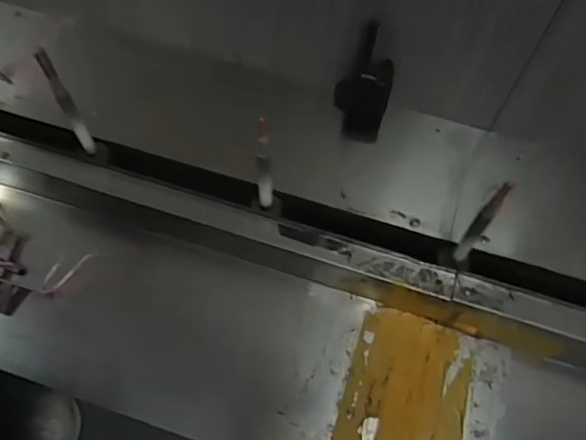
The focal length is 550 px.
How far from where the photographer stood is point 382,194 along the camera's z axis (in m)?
0.82

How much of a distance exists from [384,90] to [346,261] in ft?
0.78

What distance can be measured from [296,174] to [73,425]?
91.4 cm

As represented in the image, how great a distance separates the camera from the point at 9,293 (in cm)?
74.5

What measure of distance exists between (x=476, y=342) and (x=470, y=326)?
0.03 meters

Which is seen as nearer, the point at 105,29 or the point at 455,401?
the point at 455,401

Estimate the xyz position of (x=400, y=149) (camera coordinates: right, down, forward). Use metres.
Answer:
(0.159, -0.104, 0.805)

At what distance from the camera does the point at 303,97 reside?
85.1 cm

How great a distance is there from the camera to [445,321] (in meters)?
0.71

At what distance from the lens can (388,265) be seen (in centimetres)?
69.2

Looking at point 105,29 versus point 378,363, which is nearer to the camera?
point 378,363

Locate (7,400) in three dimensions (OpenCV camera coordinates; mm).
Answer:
(-591, 374, 1128)

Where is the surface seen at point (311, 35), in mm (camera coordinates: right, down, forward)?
(29, -278, 820)

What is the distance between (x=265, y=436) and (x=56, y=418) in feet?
2.72

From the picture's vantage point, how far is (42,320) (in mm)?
753

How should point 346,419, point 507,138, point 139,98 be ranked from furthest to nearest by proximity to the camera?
point 139,98, point 507,138, point 346,419

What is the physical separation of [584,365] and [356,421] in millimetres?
314

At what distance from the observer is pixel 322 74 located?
832 millimetres

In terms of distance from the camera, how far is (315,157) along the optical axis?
0.86 meters

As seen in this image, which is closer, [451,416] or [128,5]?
[451,416]

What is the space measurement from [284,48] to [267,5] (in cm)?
6.6

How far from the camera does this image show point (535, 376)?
0.72 meters

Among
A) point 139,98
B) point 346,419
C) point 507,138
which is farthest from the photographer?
point 139,98
